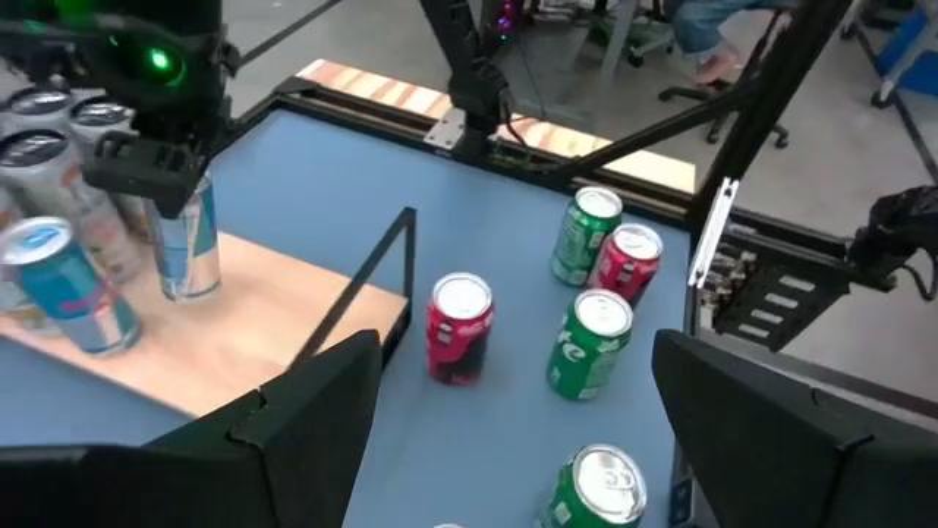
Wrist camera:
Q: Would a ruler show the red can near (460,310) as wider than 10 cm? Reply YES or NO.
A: NO
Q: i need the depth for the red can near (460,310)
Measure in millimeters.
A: 434 mm
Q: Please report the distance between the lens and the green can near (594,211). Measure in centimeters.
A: 54.1 cm
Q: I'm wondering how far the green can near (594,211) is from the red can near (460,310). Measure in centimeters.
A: 21.1 cm
